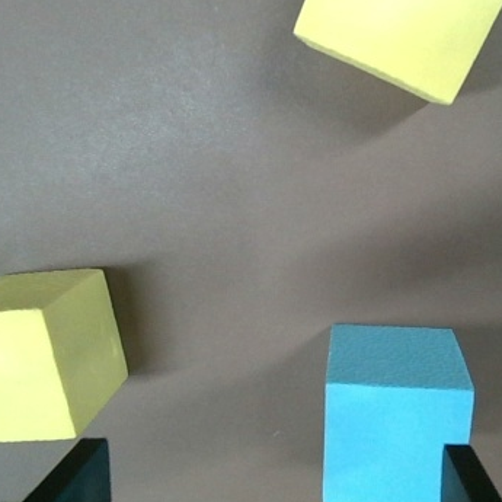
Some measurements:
Which edge of the light blue cube at x=393, y=413, left or right as the camera sees it, should a person grab to hold it at the end farthest from the gripper? Return JSON.
=> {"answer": "right"}
Is the yellow cube at x=24, y=357 the wrong answer to 'which is more to the left in this image, the yellow cube at x=24, y=357 or the light blue cube at x=393, y=413?'
Return JSON.
=> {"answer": "no"}
Say someone nudges the yellow cube at x=24, y=357 straight toward the middle of the picture. Would it slide left or right? Return JSON.
=> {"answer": "right"}
